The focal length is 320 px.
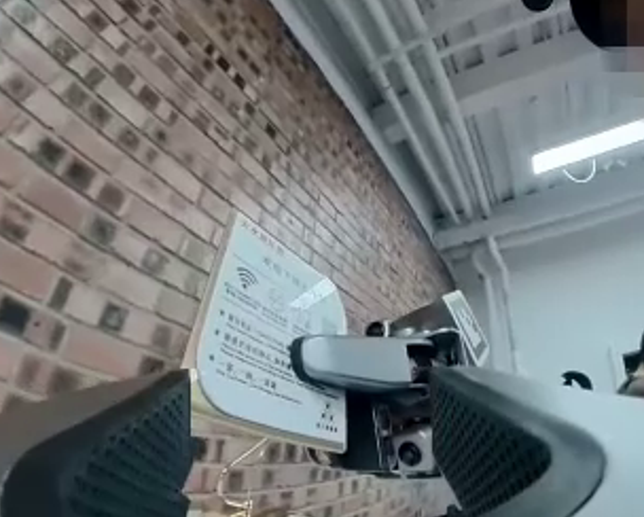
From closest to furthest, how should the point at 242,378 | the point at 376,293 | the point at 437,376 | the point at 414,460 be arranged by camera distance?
the point at 437,376 < the point at 242,378 < the point at 414,460 < the point at 376,293

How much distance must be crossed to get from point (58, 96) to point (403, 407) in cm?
66.2

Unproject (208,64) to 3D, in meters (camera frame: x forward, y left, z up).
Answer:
(0.733, 0.308, 0.518)

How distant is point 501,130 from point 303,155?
2047mm

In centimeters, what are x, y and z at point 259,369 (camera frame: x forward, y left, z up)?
(16.2, 3.2, -5.8)

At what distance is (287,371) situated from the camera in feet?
0.577

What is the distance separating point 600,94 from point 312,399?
298.2cm

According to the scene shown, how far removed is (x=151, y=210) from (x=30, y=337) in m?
0.303

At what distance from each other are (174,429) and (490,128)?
2.808 meters

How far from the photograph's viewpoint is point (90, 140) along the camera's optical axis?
17.92 inches

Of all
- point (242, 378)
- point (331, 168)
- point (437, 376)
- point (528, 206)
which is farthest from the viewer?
point (528, 206)

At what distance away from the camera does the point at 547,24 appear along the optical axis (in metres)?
1.458

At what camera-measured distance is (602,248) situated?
253.6cm

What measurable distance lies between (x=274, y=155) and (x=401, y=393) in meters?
0.839

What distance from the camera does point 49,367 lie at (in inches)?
14.53

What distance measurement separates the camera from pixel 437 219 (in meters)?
3.043

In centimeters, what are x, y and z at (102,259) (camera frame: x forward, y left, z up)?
(46.5, 35.9, -1.1)

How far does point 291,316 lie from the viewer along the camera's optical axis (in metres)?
0.195

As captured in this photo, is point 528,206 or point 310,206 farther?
point 528,206

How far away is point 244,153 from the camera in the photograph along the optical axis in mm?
815

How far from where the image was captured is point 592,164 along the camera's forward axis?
7.642 feet

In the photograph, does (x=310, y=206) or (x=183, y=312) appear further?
(x=310, y=206)

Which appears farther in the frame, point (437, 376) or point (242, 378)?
point (242, 378)
